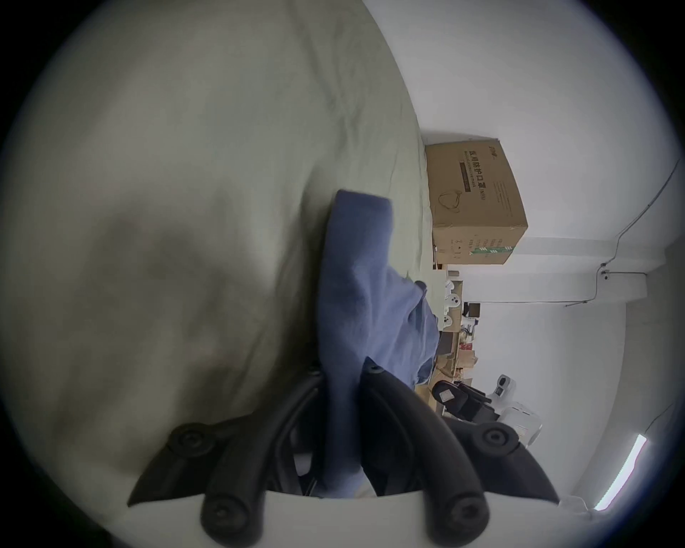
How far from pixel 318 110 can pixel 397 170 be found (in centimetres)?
21.4

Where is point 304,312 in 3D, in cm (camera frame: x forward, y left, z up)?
(10.2, 2.0, -1.9)

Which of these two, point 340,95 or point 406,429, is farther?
point 340,95

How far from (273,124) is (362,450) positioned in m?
0.159

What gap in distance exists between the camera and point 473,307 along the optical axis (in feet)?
8.054

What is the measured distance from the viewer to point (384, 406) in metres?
0.065

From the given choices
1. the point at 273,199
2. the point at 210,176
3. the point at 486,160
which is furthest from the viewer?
the point at 486,160

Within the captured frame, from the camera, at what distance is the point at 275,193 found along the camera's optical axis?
0.260 feet

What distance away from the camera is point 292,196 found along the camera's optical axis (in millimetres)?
89

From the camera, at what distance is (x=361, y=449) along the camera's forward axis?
75 mm

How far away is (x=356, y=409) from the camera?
0.079m

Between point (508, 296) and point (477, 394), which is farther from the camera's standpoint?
point (508, 296)

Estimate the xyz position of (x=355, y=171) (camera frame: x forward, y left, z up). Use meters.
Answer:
(0.148, -0.010, 0.082)

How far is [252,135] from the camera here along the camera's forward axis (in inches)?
2.46

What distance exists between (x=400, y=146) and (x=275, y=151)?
330mm

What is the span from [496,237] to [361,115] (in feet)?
3.308

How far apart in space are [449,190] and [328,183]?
1027mm

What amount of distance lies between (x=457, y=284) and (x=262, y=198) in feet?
6.901

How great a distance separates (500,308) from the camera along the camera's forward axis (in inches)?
90.33

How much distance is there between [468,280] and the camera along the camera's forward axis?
2661 millimetres

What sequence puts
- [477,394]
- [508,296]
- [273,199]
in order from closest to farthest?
1. [273,199]
2. [477,394]
3. [508,296]

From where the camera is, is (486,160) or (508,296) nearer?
(486,160)

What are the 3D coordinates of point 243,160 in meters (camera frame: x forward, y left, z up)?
(0.061, 0.037, 0.042)
